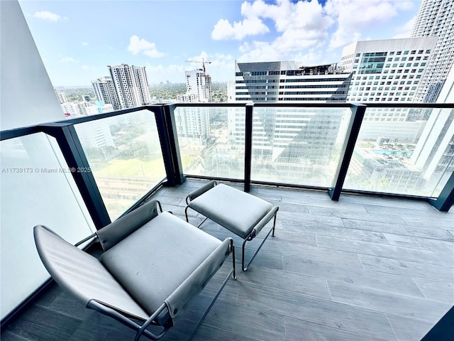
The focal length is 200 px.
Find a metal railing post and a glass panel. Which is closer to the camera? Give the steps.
Metal railing post: pixel (80, 170), depth ≈ 162.0 cm
Glass panel: pixel (123, 157), depth ≈ 214.6 cm
Depths: 162.0 < 214.6
Answer: metal railing post
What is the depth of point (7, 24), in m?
1.522
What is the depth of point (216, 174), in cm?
291.0
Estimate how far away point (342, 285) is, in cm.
159.4
